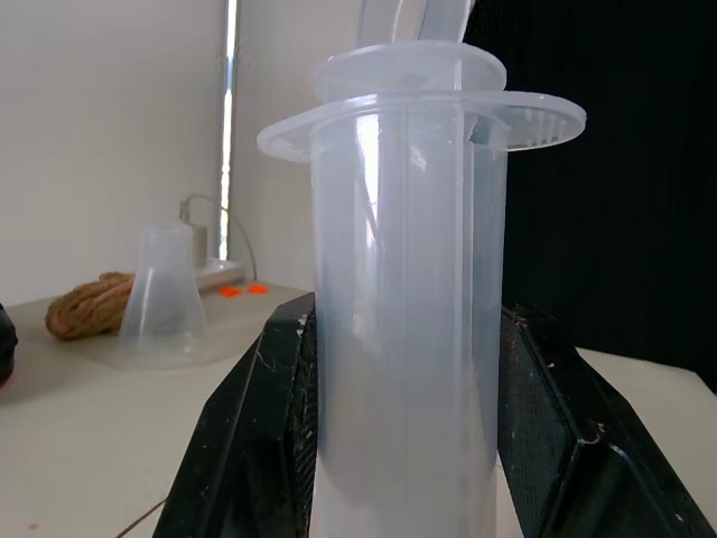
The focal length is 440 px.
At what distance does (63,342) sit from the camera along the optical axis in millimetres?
406

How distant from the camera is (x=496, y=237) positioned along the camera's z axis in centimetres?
7.8

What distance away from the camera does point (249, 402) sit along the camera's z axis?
6.3 centimetres

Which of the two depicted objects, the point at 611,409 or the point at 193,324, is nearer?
the point at 611,409

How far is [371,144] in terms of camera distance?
0.073m

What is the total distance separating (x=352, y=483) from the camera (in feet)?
0.269

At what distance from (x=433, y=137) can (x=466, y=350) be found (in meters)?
0.036

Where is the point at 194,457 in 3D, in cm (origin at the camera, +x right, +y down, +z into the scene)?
(-2.2, 2.5, 5.9)

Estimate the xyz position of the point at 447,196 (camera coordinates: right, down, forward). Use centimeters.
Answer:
(1.4, -1.2, 7.3)

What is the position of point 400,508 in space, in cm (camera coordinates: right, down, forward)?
(0.7, 4.3, 7.9)

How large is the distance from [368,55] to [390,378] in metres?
0.056

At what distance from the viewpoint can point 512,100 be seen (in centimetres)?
6.9

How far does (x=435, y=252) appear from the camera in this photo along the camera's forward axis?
0.073 metres

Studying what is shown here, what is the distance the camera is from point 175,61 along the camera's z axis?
2.724ft

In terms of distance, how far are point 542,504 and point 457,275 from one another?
37 mm

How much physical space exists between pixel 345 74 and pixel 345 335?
1.84 inches

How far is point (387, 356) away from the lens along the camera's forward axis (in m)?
0.076

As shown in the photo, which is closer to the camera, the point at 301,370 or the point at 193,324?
the point at 301,370

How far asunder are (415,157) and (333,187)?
16 mm

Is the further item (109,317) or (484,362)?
(109,317)

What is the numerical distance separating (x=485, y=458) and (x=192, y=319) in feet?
1.226
